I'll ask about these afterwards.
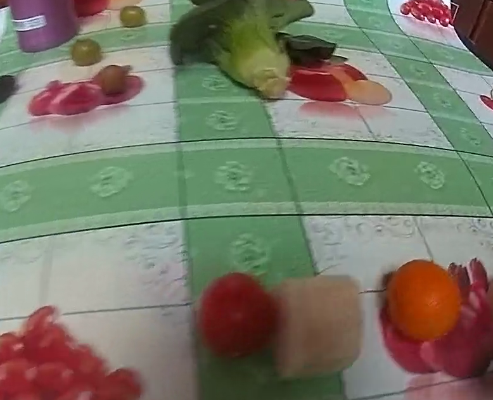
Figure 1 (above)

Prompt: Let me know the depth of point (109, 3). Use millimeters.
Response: 380

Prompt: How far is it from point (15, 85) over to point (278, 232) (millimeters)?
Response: 256

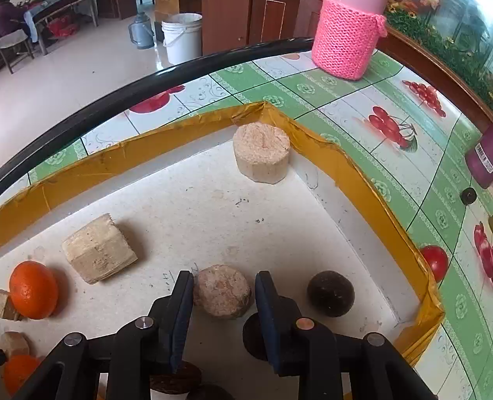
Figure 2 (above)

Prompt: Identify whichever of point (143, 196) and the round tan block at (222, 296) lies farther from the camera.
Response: point (143, 196)

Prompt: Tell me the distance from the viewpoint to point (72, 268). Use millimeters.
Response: 116

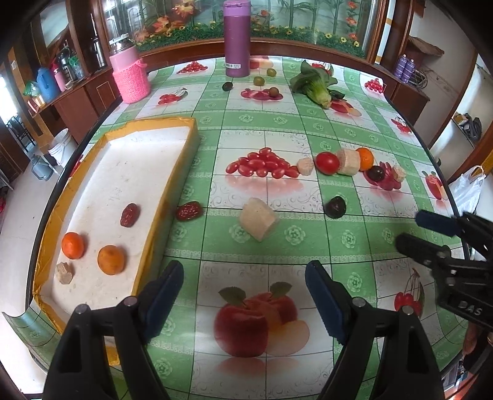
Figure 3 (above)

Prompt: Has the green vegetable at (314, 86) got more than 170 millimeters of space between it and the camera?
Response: Yep.

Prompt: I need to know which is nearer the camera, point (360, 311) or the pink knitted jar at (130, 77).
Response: point (360, 311)

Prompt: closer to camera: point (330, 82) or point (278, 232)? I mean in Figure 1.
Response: point (278, 232)

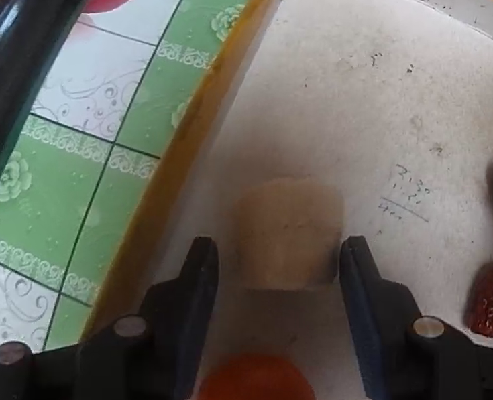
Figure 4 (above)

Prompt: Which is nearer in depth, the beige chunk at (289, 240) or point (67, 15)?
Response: beige chunk at (289, 240)

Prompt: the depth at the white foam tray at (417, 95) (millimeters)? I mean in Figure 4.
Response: 163

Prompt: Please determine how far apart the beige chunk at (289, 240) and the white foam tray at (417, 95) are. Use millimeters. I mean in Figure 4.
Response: 98

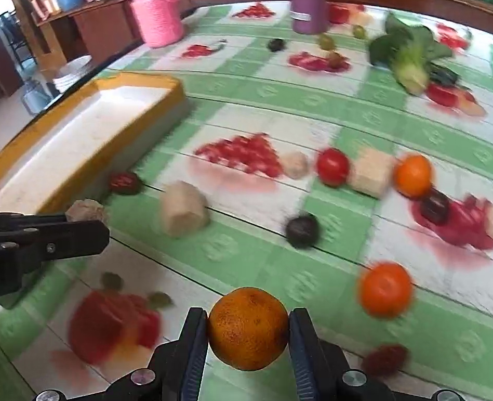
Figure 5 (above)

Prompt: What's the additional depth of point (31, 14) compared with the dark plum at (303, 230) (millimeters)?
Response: 1317

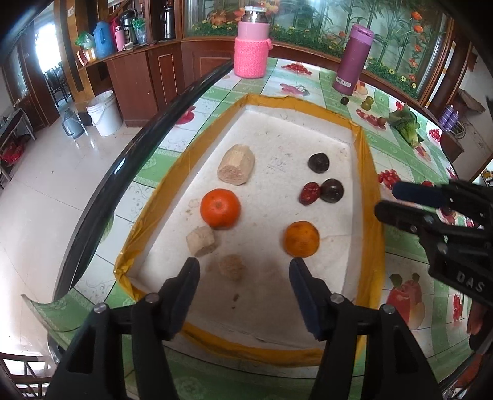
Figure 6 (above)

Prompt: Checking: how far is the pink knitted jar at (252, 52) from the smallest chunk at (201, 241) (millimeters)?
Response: 398

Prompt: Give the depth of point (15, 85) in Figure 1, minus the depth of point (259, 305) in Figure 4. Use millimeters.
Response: 142

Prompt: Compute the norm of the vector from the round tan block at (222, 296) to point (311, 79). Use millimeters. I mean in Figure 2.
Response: 253

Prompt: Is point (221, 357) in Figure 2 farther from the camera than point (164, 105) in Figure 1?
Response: Nope.

